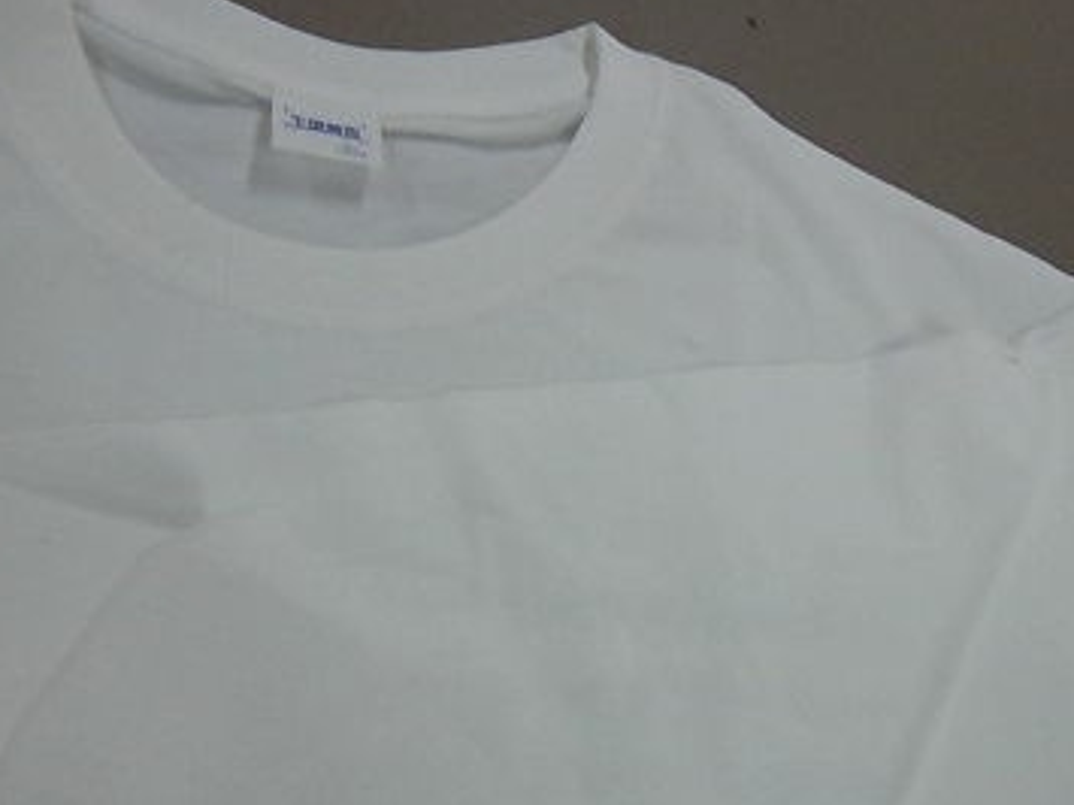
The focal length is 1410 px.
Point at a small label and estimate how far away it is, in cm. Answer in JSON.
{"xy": [313, 128], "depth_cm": 40.0}
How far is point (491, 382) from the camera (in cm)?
39.1
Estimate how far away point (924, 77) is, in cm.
51.5
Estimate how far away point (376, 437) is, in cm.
37.1
